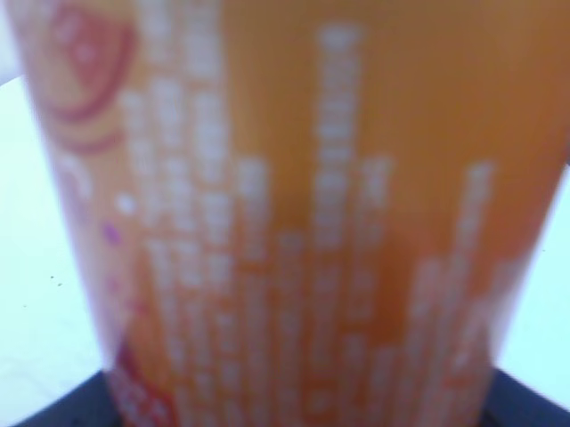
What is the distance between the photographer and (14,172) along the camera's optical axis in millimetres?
332

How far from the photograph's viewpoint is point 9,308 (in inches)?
8.84

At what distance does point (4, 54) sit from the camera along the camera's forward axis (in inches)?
21.45

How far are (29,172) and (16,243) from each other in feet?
0.286

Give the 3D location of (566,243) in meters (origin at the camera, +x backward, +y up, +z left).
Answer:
(-0.266, -0.027, -0.170)

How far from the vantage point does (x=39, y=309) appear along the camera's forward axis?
226 millimetres

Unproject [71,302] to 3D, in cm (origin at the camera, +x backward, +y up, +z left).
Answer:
(-23.0, -5.4, 11.1)

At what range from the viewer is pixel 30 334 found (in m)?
0.212

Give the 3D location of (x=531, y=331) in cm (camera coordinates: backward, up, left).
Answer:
(-21.1, -6.3, -11.7)

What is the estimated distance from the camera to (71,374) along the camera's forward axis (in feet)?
0.641

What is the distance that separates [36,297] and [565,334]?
0.264 metres

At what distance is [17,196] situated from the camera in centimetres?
30.5

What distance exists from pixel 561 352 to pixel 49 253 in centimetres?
27.4

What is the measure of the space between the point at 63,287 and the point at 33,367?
0.050 meters

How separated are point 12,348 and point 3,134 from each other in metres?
0.251

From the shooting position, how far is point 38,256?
258mm

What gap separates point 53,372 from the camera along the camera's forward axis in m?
0.196
